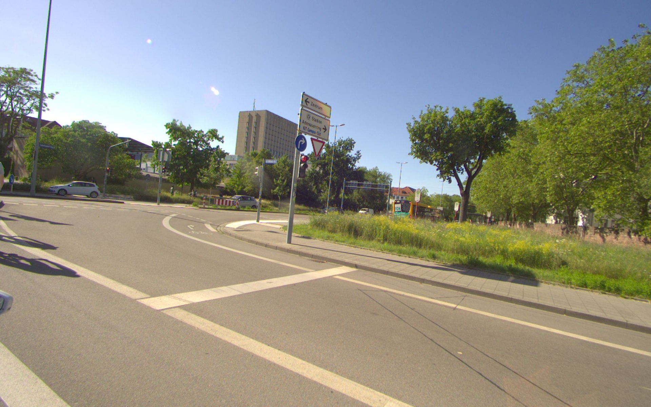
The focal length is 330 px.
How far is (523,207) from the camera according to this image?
59.6 m

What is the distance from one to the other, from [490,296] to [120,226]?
12123 millimetres

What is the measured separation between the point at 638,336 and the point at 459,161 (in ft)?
64.8

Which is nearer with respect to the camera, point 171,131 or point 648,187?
point 648,187

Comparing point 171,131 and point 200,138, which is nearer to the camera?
point 171,131

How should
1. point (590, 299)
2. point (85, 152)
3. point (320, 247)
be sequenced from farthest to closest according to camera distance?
point (85, 152) → point (320, 247) → point (590, 299)

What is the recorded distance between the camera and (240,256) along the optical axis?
30.2 ft

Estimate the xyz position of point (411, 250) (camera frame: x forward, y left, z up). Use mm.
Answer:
(12243, -3079, -1316)

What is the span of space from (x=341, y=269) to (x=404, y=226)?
21.5 ft

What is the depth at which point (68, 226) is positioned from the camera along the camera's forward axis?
34.6 feet

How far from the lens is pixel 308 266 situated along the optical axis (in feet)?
29.8

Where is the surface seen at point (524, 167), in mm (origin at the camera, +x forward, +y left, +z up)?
(38675, -22859, 4982)

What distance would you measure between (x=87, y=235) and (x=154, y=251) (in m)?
2.48

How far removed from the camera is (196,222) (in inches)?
653

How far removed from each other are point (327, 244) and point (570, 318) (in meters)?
8.10

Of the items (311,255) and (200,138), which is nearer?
(311,255)

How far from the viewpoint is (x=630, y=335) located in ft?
20.1

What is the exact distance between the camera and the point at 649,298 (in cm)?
870

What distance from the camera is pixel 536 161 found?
3325cm

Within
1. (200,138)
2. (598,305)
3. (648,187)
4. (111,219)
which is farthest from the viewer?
(200,138)

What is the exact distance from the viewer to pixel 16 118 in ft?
174

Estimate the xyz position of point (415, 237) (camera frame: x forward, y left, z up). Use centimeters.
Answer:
(1359, -361, -99)

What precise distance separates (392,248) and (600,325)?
682cm
